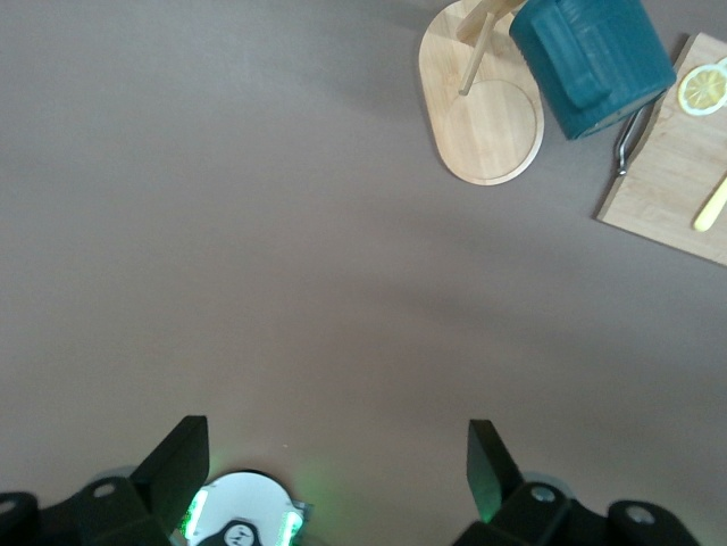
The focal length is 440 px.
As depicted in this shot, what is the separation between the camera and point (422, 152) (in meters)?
0.567

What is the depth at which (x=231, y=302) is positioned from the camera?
62.5 centimetres

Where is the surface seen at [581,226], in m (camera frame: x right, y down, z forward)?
(0.295, -0.070, 0.604)

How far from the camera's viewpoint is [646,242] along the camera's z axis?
2.012ft

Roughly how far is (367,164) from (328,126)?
67mm

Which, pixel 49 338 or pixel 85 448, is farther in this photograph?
pixel 85 448

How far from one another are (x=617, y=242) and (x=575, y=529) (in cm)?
60.6

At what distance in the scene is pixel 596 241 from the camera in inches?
24.05

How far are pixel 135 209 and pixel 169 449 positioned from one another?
1.759 ft

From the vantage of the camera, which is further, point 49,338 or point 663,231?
point 49,338

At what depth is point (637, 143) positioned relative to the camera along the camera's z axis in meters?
0.566

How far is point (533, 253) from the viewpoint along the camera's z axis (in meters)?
0.614

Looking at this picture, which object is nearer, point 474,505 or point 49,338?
point 49,338

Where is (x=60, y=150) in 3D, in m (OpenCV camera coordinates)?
(-0.388, -0.161, 0.553)

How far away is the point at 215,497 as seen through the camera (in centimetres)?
68.5

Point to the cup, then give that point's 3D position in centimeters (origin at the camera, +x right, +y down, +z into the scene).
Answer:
(591, 51), at (14.4, -14.5, 28.1)

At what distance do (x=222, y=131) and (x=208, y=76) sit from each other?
0.064 m

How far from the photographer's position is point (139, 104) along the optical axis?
53.8 centimetres
